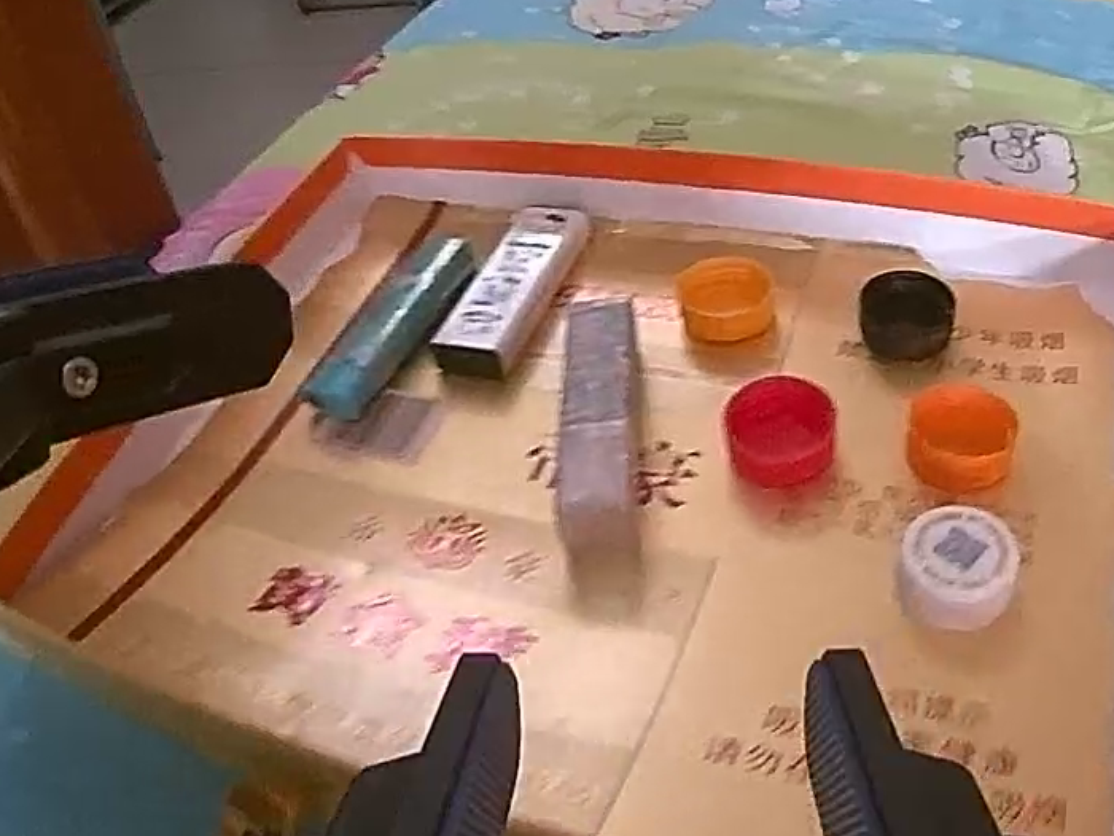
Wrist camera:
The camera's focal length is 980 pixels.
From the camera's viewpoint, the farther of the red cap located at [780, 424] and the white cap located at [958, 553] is the red cap.
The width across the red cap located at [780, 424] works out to 30 millimetres.
